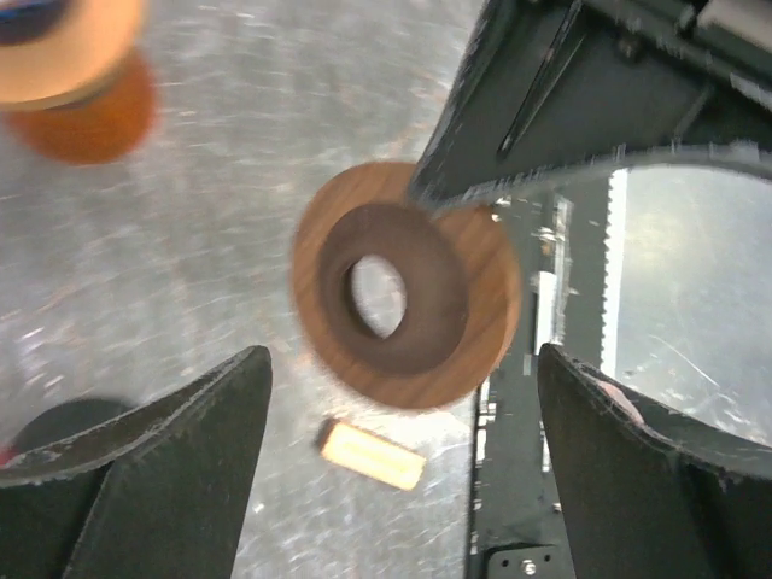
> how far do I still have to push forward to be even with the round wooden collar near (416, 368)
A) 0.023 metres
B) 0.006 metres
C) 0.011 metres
A
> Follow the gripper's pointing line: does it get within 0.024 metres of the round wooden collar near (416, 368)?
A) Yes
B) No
B
